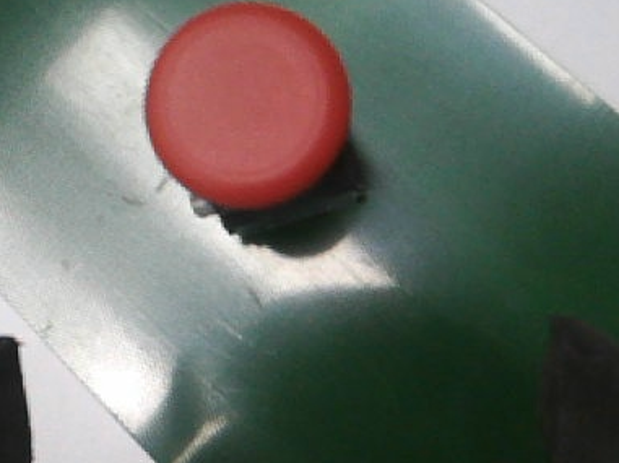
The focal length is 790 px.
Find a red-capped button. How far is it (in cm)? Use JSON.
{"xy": [247, 96], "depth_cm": 13.6}
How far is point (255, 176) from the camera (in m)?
0.134
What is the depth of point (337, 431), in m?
0.199
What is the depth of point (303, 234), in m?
0.207
